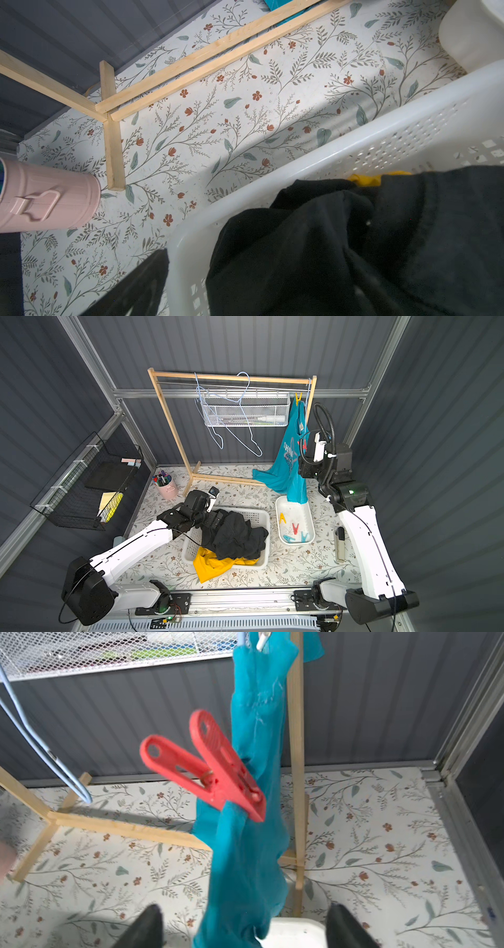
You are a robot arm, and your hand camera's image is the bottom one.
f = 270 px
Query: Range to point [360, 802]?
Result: roughly 57.4 centimeters
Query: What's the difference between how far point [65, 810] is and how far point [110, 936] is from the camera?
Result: roughly 16.1 centimeters
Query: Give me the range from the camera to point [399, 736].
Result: roughly 58.5 centimeters
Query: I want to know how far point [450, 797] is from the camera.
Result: roughly 58.8 centimeters
